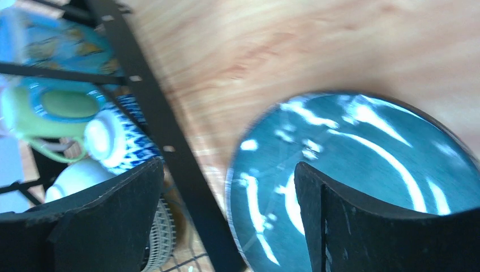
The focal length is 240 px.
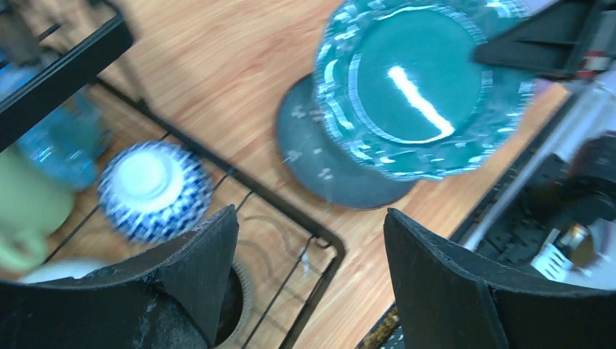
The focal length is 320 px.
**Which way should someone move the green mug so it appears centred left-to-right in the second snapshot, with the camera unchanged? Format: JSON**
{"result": "right"}

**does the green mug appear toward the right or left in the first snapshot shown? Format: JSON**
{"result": "left"}

